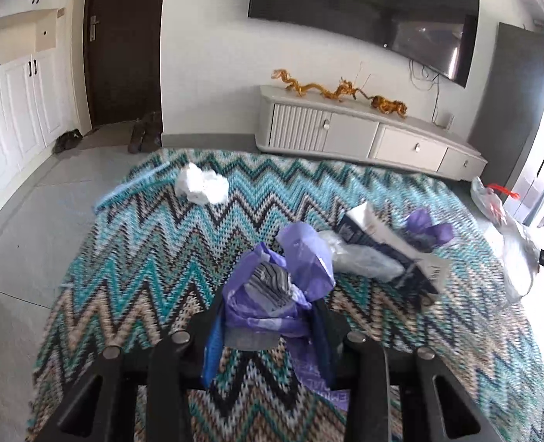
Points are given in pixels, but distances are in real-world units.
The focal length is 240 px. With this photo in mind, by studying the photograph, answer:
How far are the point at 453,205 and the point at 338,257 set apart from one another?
33.8 cm

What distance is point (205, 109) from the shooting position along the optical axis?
1274 mm

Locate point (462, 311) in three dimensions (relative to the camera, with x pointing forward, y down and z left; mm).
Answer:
(189, 99, -215)

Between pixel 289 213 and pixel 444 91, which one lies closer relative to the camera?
pixel 289 213

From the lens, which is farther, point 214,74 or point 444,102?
point 444,102

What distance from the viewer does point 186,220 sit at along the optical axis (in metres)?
0.24

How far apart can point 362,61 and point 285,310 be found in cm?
151.7

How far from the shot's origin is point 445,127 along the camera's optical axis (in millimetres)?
1425

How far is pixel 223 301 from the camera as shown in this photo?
101 millimetres

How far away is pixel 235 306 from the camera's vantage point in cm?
9.8

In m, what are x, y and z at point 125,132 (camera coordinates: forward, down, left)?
(1.569, -0.727, 1.180)

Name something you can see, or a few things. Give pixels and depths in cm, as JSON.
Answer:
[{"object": "crumpled purple plastic bag", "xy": [303, 256], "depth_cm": 10.4}, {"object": "zigzag cloth", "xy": [136, 260], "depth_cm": 19.4}, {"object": "white paper wad", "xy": [202, 188], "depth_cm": 25.0}, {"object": "low grey TV cabinet", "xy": [350, 131], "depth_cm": 116.2}]

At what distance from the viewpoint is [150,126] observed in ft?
4.55

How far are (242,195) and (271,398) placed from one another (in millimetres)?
223

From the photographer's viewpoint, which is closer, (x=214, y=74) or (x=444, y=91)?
(x=214, y=74)

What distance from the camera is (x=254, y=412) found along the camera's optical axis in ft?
0.39

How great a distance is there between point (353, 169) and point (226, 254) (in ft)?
0.85

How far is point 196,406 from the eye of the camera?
11.6 centimetres
